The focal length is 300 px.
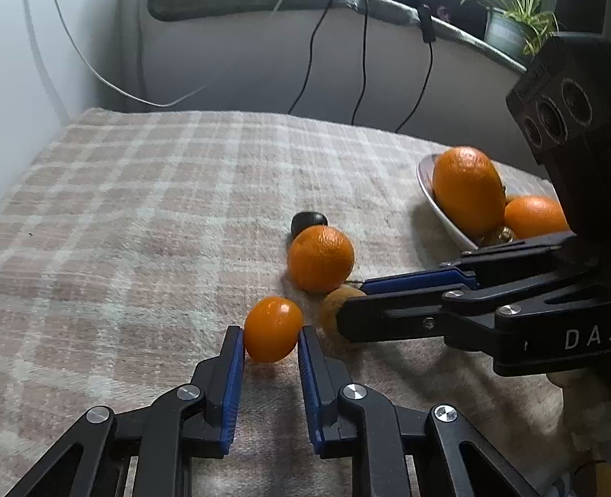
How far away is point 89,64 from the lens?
0.268 meters

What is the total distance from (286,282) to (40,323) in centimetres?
14.0

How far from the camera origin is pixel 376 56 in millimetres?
413

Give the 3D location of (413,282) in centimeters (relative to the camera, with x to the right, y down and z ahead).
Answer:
(5.2, 1.6, 13.8)

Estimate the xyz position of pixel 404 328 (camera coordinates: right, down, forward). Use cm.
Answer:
(3.7, 2.9, 10.3)

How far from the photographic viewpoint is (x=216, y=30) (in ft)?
1.172

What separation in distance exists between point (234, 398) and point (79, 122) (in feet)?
1.172

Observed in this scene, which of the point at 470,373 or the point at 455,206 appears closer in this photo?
the point at 470,373

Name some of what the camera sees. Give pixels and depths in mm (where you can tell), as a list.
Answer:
- plaid cloth (121, 226): 167 mm
- small orange fruit (271, 330): 115 mm
- potted plant (514, 18)

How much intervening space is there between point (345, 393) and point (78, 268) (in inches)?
6.14

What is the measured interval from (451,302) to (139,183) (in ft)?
0.720

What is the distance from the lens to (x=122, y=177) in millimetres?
204

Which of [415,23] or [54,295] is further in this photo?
[415,23]

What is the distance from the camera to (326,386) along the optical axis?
0.084 m

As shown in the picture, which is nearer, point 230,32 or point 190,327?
point 190,327

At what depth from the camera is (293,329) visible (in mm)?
118

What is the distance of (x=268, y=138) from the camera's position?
286mm

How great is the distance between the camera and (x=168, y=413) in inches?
2.54
